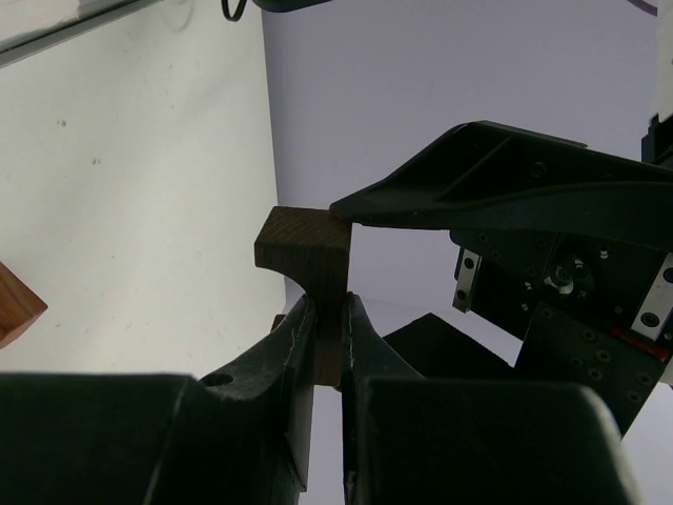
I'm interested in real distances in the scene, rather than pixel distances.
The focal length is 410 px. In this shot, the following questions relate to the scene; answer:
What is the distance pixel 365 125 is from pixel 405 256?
1.043 ft

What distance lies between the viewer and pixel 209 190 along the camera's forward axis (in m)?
0.521

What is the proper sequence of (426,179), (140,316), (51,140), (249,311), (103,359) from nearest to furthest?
(426,179) < (51,140) < (103,359) < (140,316) < (249,311)

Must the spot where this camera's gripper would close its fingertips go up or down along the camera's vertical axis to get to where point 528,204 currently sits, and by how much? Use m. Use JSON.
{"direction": "up", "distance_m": 0.033}

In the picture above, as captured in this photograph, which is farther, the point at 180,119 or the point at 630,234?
the point at 180,119

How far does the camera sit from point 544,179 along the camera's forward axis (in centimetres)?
15.2

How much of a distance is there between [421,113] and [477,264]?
0.547m

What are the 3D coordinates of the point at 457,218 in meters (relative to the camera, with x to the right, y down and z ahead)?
(0.037, -0.010, 0.136)

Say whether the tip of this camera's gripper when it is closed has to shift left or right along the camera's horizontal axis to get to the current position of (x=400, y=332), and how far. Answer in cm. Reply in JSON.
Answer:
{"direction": "right", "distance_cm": 3.3}

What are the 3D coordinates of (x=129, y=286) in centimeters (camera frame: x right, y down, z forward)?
(-20.2, 3.4, 38.5)

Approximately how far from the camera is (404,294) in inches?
39.62

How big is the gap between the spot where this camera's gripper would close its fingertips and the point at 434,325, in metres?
0.086

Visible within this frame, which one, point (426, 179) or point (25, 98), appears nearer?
point (426, 179)

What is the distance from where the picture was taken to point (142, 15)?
34.7 centimetres

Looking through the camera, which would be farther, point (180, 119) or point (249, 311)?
point (249, 311)

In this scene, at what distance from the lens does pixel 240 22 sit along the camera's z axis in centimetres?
53.4

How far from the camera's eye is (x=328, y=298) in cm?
13.5

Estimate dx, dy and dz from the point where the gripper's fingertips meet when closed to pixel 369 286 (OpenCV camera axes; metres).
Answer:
(0.066, 0.071, 0.861)

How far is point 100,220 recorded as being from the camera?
334 millimetres

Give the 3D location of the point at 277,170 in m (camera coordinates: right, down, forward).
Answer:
(-0.134, -0.157, 0.819)

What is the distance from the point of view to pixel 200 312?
54.4 cm

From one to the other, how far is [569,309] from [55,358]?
343mm

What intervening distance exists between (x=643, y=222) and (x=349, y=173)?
27.22 inches

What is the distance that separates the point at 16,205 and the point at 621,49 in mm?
725

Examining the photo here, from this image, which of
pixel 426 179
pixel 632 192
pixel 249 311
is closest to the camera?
pixel 632 192

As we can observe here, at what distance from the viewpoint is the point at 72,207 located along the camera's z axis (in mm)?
302

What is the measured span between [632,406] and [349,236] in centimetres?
13.5
